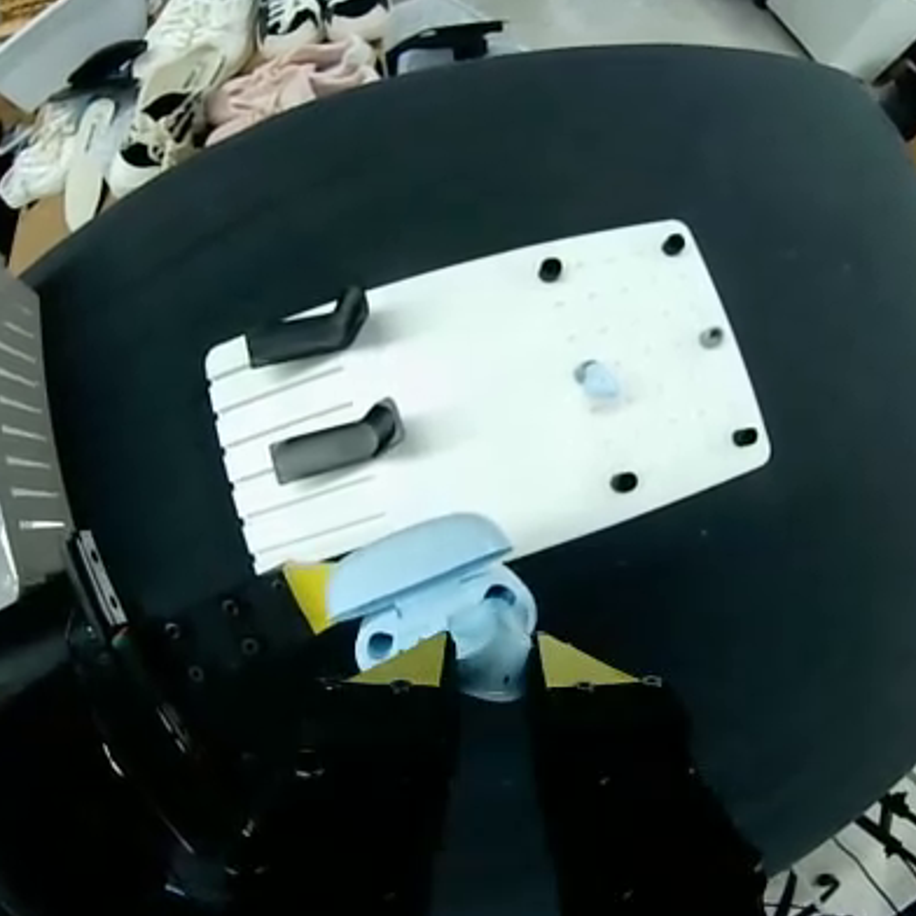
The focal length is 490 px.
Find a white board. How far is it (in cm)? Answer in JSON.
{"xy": [508, 365], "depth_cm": 25.5}
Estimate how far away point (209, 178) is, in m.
0.262
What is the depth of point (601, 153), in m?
0.279
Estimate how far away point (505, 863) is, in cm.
24.2
